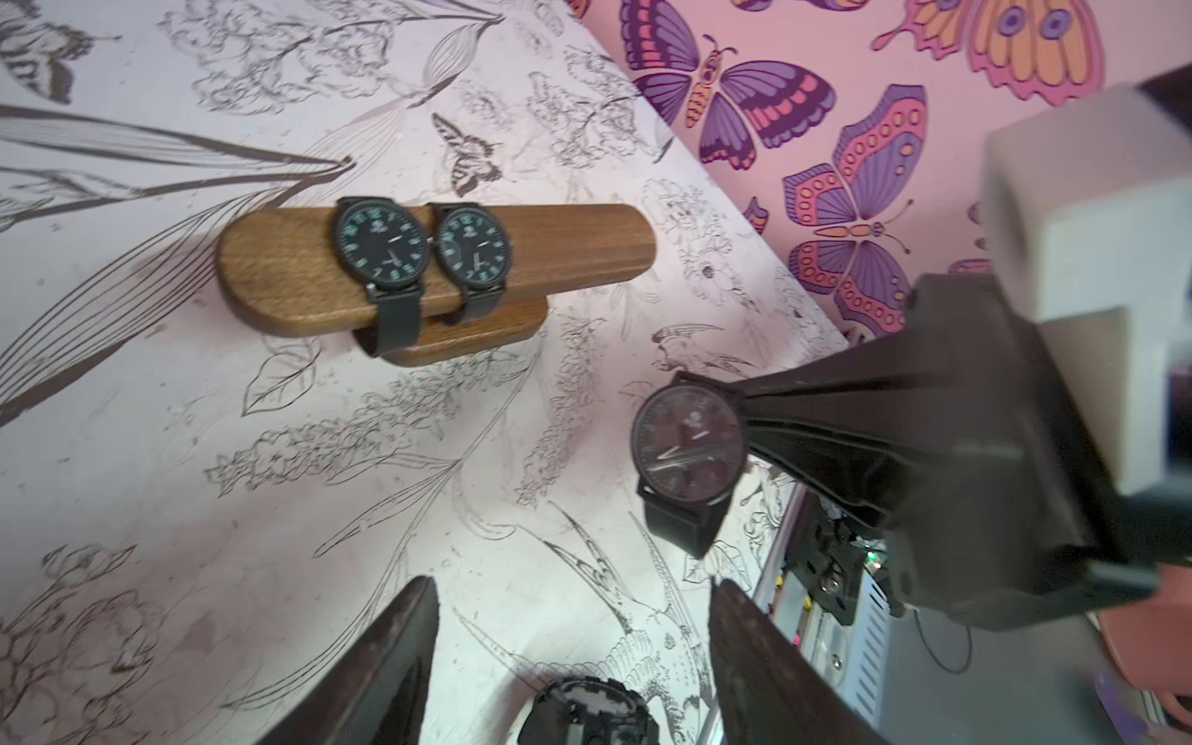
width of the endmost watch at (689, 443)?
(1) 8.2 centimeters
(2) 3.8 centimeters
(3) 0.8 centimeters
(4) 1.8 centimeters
(2)
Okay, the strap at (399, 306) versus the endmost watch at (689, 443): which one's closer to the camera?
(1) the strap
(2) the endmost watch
(2)
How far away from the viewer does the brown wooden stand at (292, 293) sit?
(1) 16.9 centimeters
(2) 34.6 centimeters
(1)
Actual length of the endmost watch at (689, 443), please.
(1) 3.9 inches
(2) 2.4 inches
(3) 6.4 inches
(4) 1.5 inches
(2)
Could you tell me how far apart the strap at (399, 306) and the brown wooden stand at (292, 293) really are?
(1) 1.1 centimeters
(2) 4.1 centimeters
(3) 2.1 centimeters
(2)
